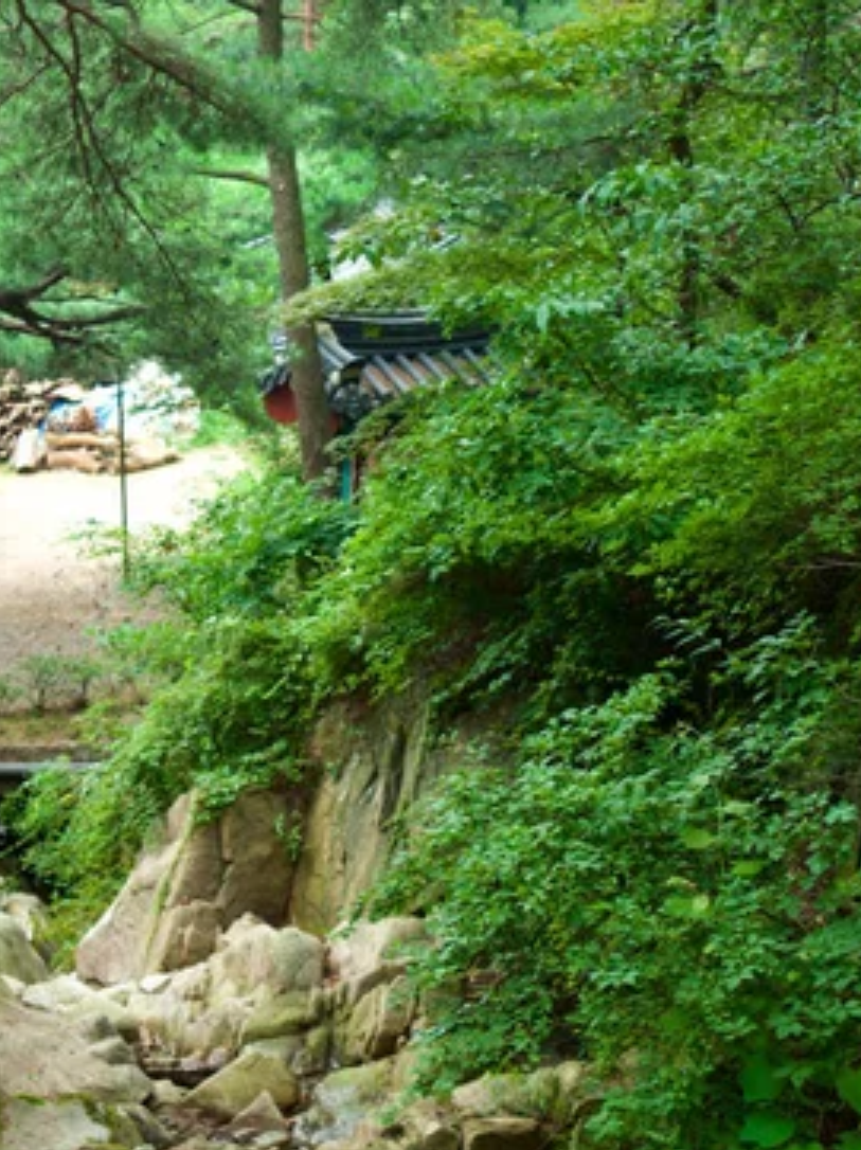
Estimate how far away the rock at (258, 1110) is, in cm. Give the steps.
Opposite edges: (229, 1122), (288, 1122)
Real span: about 29.6 cm
Apparent span = 288 - 229 = 59 px
Focal length: about 2020 px
Distance = focal length * real span / apparent span = 2020 * 29.6 / 59 = 1013.4 cm
